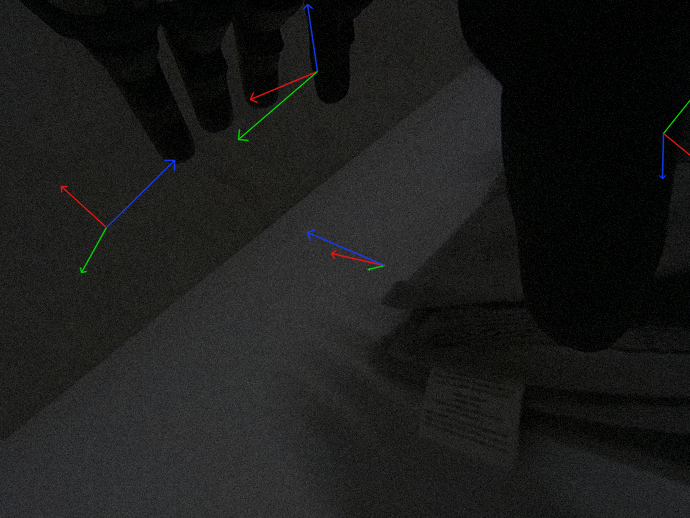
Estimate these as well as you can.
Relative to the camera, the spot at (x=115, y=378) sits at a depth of 53.9 cm.
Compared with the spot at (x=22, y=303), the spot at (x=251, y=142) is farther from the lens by 12.5 cm.
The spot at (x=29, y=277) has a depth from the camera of 58.9 cm.
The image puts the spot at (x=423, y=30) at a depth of 84.5 cm.
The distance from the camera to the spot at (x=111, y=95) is 61.4 cm.
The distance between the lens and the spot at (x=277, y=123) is 73.0 cm.
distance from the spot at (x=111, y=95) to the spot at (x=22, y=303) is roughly 32.3 cm
